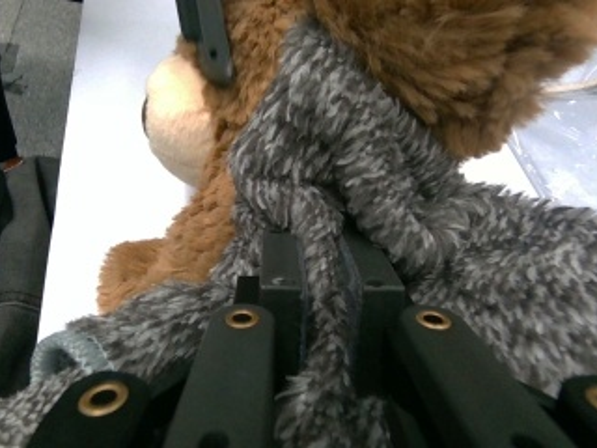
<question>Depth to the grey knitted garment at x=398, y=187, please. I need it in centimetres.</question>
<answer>9.0 cm</answer>
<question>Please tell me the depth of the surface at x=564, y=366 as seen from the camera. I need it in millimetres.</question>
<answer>81 mm</answer>
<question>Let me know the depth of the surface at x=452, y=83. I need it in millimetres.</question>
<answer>88 mm</answer>
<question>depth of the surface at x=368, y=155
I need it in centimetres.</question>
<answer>8.9 cm</answer>
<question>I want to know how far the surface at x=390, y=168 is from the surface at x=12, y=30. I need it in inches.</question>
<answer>64.6 in</answer>
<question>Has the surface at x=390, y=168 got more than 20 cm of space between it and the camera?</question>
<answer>no</answer>
